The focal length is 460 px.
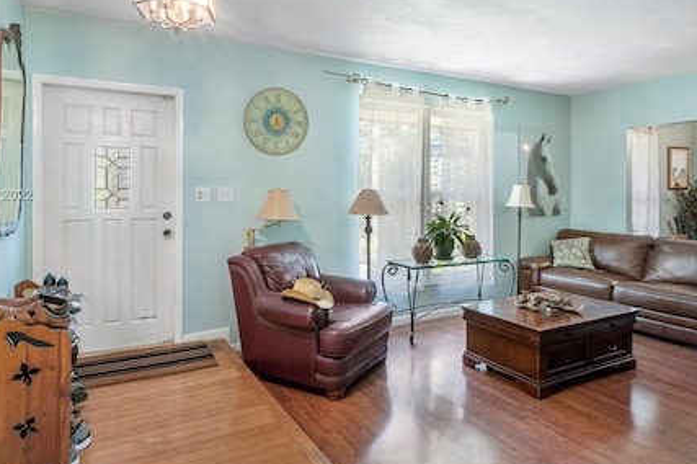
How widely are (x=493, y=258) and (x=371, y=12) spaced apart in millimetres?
2611

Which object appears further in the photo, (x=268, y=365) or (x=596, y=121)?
(x=596, y=121)

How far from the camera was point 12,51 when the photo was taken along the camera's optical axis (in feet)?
7.69

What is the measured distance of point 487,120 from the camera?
15.8ft

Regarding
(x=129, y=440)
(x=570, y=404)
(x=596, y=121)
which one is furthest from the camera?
(x=596, y=121)

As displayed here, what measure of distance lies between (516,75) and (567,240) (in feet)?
6.13

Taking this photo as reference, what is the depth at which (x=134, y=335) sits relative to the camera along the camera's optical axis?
11.6 feet

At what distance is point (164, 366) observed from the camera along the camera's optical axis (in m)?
3.12

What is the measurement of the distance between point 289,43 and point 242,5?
750 millimetres

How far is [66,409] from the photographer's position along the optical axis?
1.96 metres

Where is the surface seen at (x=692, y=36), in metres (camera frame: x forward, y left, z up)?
(3.38, -2.57, 1.47)

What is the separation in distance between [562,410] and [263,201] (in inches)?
100

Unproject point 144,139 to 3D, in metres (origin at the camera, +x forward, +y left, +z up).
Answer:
(3.44, 1.54, 0.70)

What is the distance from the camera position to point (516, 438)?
97.0 inches

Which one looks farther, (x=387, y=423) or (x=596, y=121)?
(x=596, y=121)

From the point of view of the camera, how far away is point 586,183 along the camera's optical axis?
17.9 ft

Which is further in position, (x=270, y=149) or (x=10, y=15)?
(x=270, y=149)

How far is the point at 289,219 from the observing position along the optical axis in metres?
3.60

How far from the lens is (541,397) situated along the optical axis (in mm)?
2898

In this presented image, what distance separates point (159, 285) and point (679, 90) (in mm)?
5094

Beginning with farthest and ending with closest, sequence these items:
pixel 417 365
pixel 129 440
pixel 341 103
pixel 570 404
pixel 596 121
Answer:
1. pixel 596 121
2. pixel 341 103
3. pixel 417 365
4. pixel 570 404
5. pixel 129 440

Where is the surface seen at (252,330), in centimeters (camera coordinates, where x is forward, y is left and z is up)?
(314, 64, -64)

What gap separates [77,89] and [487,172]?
3.76 metres
